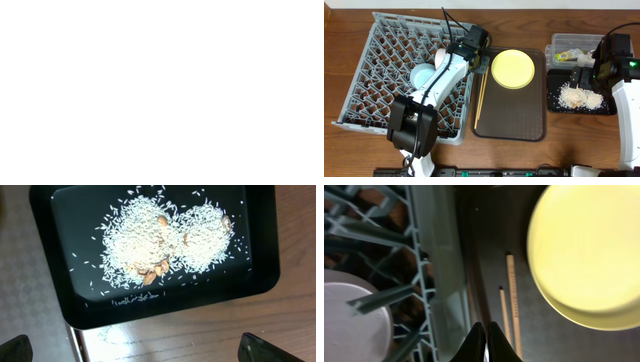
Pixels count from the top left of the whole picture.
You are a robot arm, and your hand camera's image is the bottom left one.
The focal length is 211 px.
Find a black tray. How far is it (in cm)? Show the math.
Position in the image: (75, 219)
Opposite edges: (42, 246), (276, 230)
Apparent span = sqrt((276 - 42)**2 + (246 - 230)**2) = 235 px
True span ~ 28.2 cm
Depth = focal length * true span / apparent span = 211 * 28.2 / 235 = 25.3 cm
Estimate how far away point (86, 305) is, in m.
0.295
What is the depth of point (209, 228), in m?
0.279
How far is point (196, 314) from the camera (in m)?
0.306
